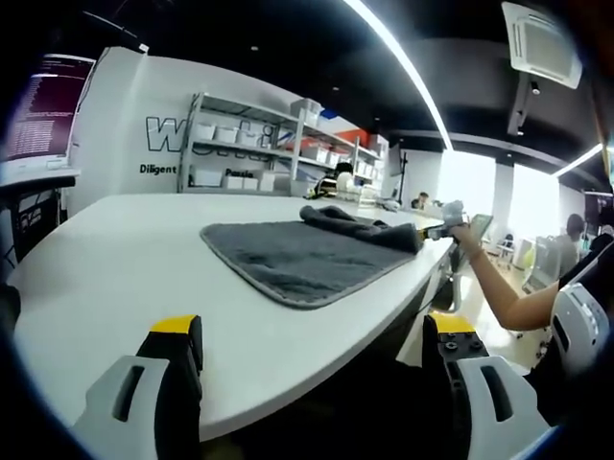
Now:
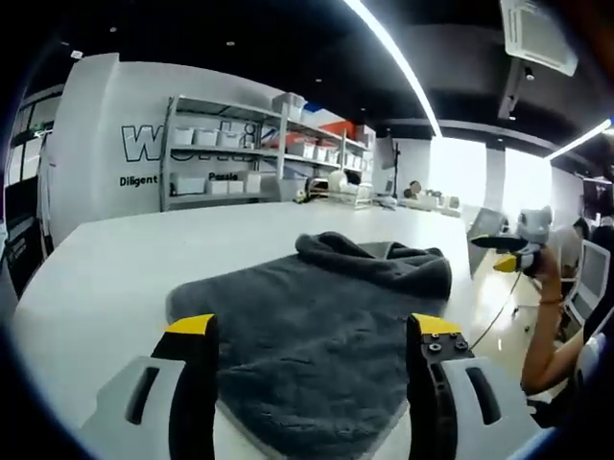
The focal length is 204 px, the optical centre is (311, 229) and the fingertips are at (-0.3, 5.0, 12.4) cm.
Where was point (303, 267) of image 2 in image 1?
[304, 226]
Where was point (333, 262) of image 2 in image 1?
[326, 223]
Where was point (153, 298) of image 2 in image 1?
[189, 230]
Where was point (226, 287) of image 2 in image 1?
[246, 228]
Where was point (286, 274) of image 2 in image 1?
[290, 228]
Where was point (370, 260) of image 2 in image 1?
[353, 222]
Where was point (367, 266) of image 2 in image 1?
[351, 227]
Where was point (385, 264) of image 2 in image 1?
[364, 226]
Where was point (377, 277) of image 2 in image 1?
[358, 234]
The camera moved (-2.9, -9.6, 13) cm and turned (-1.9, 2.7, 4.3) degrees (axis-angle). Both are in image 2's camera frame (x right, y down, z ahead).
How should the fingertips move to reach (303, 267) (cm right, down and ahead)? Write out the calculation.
Match in image 1: (304, 226)
Lens distortion: small
Without the rotation = (304, 226) rotated by (1.9, -2.7, -4.3) degrees = (294, 220)
Parallax in y = 220 - 267 = -47 px
Pixels from centre = 220 - 229 = -9 px
Depth = (focal length · move down - pixels from centre · move ahead) / parallax = (204 · (-9.6) - (-9) · 13) / (-47) = (-1958.4 - (-117)) / (-47) = -1841.4 / (-47) = 39.2 cm
Right of the camera ≈ -1.5 cm
Down from the camera ≈ 7.5 cm
From the fingertips = (right, down, depth) - fingertips = (-1.5, 7.5, 39.2) - (-0.3, 5.0, 12.4) = (-1.2, 2.5, 26.8) cm
Between the fingers? no
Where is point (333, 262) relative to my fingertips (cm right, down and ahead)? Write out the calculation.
Match in image 1: (326, 223)
Lens distortion: small
Without the rotation = (326, 223) rotated by (1.9, -2.7, -4.3) degrees = (316, 215)
Parallax in y = 215 - 262 = -47 px
Pixels from centre = 215 - 229 = -14 px
Depth = (focal length · move down - pixels from centre · move ahead) / parallax = (204 · (-9.6) - (-14) · 13) / (-47) = (-1958.4 - (-182)) / (-47) = -1776.4 / (-47) = 37.8 cm
Right of the camera = (x - centre x) · depth / focal length = (333 - 311) · 37.8 / 204 = 4.1 cm
Down from the camera = (y - centre y) · depth / focal length = (262 - 229) · 37.8 / 204 = 6.1 cm
From the fingertips = (right, down, depth) - fingertips = (4.1, 6.1, 37.8) - (-0.3, 5.0, 12.4) = (4.4, 1.1, 25.4) cm
Between the fingers? no
